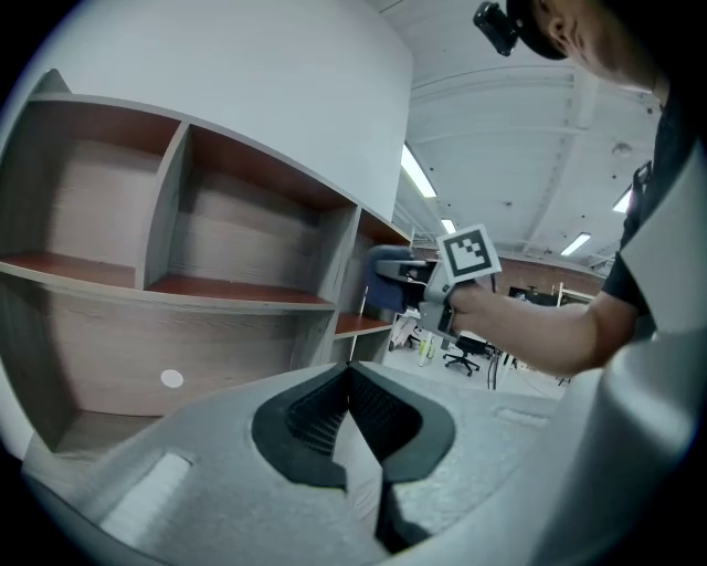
What's the camera depth reading for the surface at x=462, y=371?
[A] 127.1 cm
[B] 225.0 cm
[C] 398.4 cm
[D] 705.4 cm
Answer: [B] 225.0 cm
Work out how far the surface at x=414, y=205 is from the camera's viewpoint.
[A] 477.9 cm
[B] 223.1 cm
[C] 326.5 cm
Answer: [C] 326.5 cm
Could you tell me how far apart the surface at x=370, y=174 and the surface at x=286, y=192 really are?
[A] 34.6 cm
[B] 17.5 cm
[C] 8.9 cm
Answer: [A] 34.6 cm
Looking at this photo, what's the depth of the surface at x=491, y=199?
[A] 223.3 cm
[B] 42.8 cm
[C] 74.3 cm
[D] 128.8 cm
Answer: [A] 223.3 cm
What distance separates the surface at x=370, y=174 from the camera?
[A] 27.9 cm
[B] 52.1 cm
Answer: [B] 52.1 cm
Straight-line distance, the surface at x=414, y=205 to the surface at x=346, y=338?
[A] 242.8 cm
[B] 352.1 cm
Answer: [B] 352.1 cm
Please determine whether the surface at x=498, y=308 is closer to the camera than the surface at x=346, y=338.
[A] Yes
[B] No
Answer: [A] Yes
